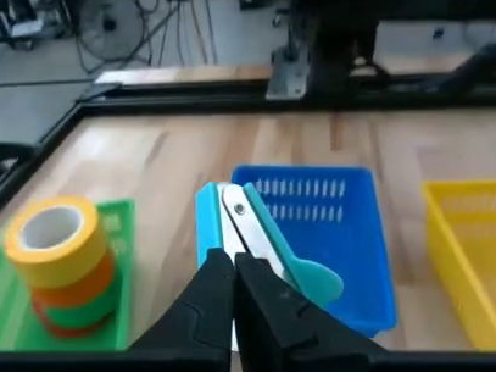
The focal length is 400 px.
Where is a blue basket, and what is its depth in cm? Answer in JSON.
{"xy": [318, 198], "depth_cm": 34.6}
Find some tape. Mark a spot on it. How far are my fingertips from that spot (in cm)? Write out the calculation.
Where the fingertips would meet: pixel (232, 269), depth ≈ 11.0 cm
Tape: pixel (59, 225), depth ≈ 26.6 cm
Ahead = object depth − fingertip depth = 26.6 − 11.0 = 15.6 cm
Right of the fingertips ≈ -10.3 cm
Down from the fingertips ≈ -0.3 cm
Straight-line distance = √(ahead² + right² + down²) = √(15.6² + (-10.3)² + (-0.3)²) = 18.7 cm
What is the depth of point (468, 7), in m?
0.297
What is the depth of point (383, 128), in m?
0.467
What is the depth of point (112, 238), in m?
0.335
